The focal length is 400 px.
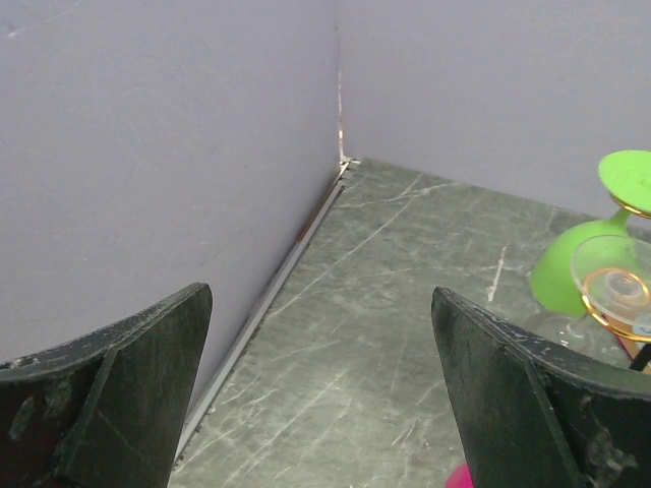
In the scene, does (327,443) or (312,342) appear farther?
(312,342)

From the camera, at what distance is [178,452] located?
456 mm

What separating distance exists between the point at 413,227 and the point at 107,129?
472 millimetres

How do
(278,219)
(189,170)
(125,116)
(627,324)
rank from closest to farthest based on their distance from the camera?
(627,324) → (125,116) → (189,170) → (278,219)

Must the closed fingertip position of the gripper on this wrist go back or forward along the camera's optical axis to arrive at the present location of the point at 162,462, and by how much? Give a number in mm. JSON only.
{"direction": "back", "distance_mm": 36}

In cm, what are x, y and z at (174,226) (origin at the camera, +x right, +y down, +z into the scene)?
(-14.0, -1.9, 37.2)

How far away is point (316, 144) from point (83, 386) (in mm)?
589

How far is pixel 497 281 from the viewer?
1.875ft

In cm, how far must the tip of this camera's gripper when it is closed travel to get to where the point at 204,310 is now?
4.7

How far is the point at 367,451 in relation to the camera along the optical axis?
0.444m

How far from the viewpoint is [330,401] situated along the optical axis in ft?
1.578

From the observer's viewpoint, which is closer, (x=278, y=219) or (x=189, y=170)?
(x=189, y=170)

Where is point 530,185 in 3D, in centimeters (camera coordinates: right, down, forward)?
(33.8, -10.0, 64.9)

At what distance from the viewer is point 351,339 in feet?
1.735

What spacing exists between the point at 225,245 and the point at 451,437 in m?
0.340

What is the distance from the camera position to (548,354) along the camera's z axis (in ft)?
0.284

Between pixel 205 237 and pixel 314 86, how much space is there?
0.924 ft

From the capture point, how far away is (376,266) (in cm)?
59.7

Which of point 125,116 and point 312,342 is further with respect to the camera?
point 312,342

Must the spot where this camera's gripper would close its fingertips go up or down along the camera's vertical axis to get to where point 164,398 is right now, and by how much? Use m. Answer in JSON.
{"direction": "down", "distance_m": 0.025}

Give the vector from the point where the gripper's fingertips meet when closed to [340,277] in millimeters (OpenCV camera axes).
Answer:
(22, 26, 441)

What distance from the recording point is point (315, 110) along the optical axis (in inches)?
23.28

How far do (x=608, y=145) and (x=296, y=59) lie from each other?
44.7 centimetres

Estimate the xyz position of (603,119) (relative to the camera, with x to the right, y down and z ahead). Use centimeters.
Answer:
(37.5, -17.1, 52.9)

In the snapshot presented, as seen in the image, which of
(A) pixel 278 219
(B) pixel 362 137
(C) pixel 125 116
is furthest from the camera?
(B) pixel 362 137

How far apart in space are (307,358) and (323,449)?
0.111 m

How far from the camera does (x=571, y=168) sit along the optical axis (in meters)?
0.598
